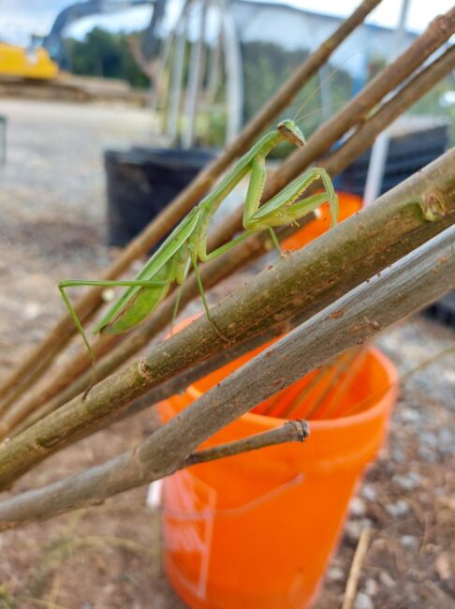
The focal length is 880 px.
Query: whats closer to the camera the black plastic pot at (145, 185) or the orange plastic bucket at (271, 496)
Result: the orange plastic bucket
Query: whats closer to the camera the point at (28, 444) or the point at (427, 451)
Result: the point at (28, 444)
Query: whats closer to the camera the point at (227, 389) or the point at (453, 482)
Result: the point at (227, 389)
